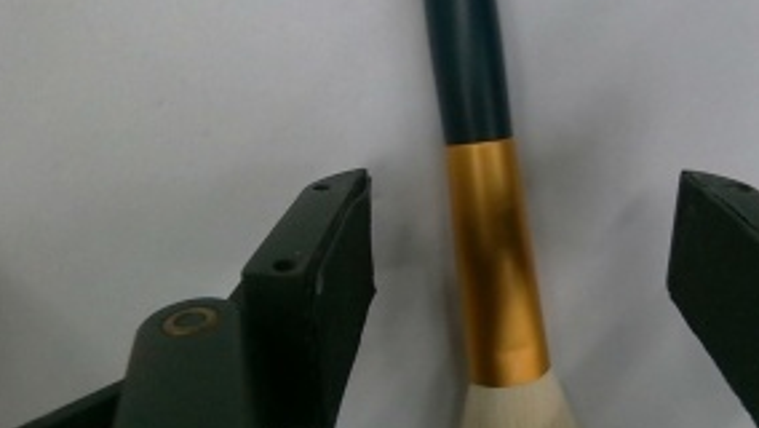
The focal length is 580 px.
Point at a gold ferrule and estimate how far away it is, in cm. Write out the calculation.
Position in the image: (506, 343)
Endpoints: (479, 142), (512, 383)
Apparent size = sqrt((512 - 479)^2 + (383 - 142)^2) = 243 px
Physical size ≈ 4.5 cm
Distance from the camera = focal length * physical size / apparent size = 580 * 4.5 / 243 = 10.7 cm
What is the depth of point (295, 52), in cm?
10.5
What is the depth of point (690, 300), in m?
0.091
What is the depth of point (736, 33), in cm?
11.4
